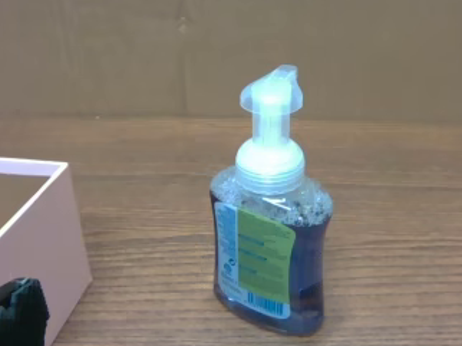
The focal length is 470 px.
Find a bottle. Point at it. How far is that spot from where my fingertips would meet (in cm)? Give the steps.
Where the fingertips would meet: at (258, 307), depth ≈ 9.5 cm
Bottle: at (271, 204), depth ≈ 27.6 cm
Forward = object depth − fingertip depth = 27.6 − 9.5 = 18.1 cm
Right of the fingertips ≈ 0.7 cm
Down from the fingertips ≈ 0.6 cm
Total distance = √(forward² + right² + down²) = √(18.1² + 0.7² + 0.6²) = 18.1 cm
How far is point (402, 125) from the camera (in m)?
0.620
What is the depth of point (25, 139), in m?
0.574
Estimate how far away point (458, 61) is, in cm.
59.4
